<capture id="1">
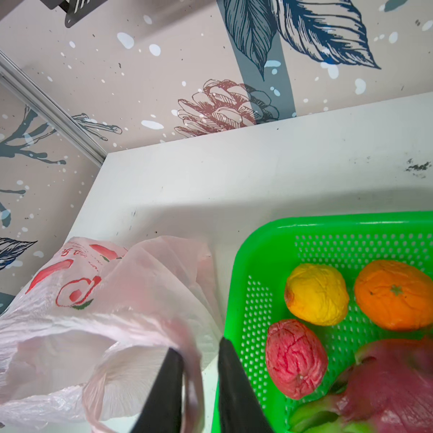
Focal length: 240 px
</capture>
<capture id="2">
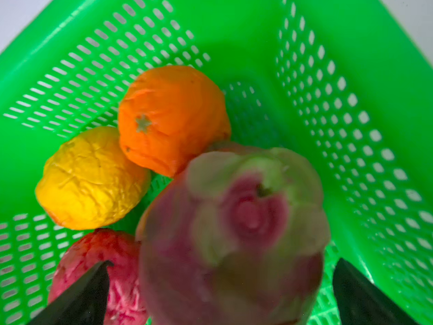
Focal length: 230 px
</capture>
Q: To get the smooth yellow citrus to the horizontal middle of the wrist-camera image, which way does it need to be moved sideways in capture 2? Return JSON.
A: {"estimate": "right"}
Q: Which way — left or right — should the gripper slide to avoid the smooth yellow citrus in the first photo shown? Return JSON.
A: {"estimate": "left"}
